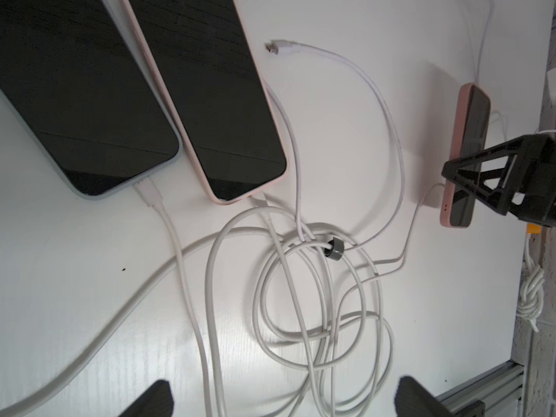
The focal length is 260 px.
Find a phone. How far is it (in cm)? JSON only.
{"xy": [53, 53], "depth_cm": 14.8}
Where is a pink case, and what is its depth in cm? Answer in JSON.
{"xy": [136, 28], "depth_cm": 16.6}
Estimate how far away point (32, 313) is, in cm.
16.0
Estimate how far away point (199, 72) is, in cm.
18.7
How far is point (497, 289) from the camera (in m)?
0.494
